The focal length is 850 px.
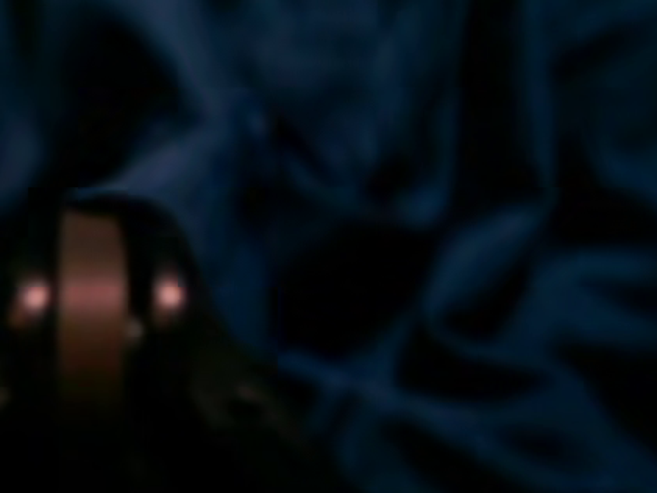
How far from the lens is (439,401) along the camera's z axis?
129 millimetres

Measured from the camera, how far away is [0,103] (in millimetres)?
143

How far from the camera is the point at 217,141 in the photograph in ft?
0.444

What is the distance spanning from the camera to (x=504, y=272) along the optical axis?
143 mm

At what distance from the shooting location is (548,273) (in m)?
0.145

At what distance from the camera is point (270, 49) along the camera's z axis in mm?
151

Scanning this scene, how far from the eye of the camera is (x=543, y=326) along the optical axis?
138 mm

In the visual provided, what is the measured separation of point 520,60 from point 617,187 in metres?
0.024

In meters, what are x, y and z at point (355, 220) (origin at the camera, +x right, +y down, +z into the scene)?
(0.003, -0.004, 0.137)

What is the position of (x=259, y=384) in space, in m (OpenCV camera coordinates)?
(-0.007, 0.014, 0.088)

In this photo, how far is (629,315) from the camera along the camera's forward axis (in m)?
0.141

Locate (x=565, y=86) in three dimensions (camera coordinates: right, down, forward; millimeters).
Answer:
(34, -23, 148)

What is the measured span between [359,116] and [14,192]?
5.9 centimetres

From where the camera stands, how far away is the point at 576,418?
13.0 centimetres
